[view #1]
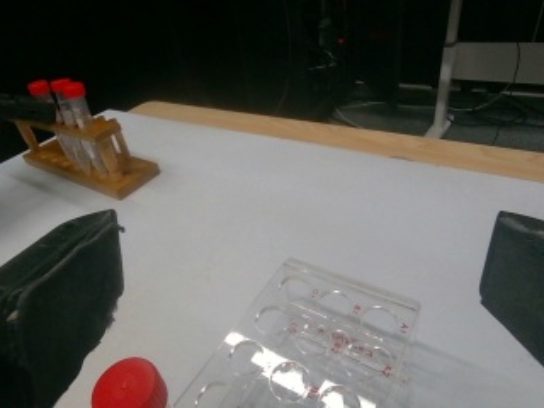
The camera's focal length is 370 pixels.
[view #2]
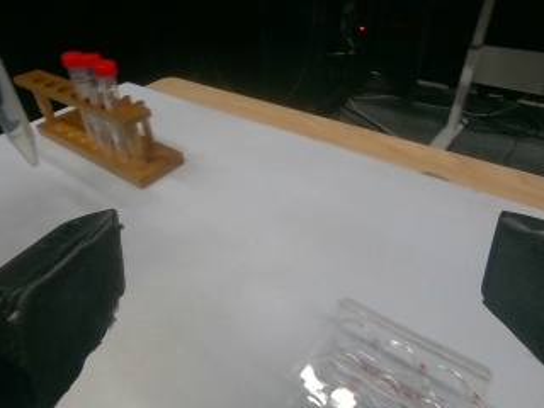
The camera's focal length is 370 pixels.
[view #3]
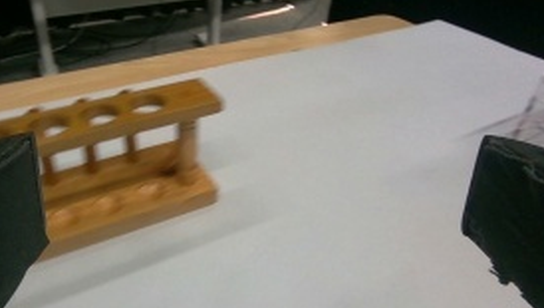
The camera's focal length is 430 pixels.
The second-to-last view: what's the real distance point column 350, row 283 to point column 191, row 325 My estimate is 0.133 m.
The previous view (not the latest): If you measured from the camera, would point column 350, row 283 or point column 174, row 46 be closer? Point column 350, row 283, it seems.
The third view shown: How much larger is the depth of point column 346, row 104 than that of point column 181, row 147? The gap is 0.171 m.
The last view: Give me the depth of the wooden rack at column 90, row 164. Roughly 0.297 m from the viewpoint.
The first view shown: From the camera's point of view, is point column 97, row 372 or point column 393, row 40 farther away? Point column 393, row 40 is farther.
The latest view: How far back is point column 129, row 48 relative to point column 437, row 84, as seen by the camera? 1.403 m behind.
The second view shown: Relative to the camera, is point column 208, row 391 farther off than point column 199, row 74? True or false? False
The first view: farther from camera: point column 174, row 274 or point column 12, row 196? The more distant is point column 12, row 196.
